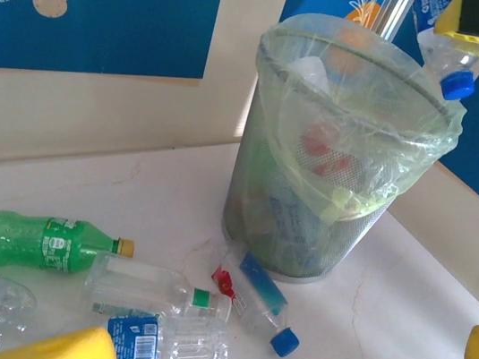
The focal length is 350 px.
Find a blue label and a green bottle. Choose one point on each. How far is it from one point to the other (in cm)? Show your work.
Blue label: at (134, 333), depth ~ 33.7 cm
Green bottle: at (64, 245), depth ~ 38.4 cm
Offset in the image plane ~ 12.6 cm
Depth offset = 38.4 - 33.7 = 4.7 cm
Total distance = sqrt(offset in the image plane**2 + depth offset**2) = sqrt(12.6**2 + 4.7**2) = 13.4 cm
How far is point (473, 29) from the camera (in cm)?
30.9
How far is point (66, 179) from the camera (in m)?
0.520
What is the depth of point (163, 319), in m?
0.372
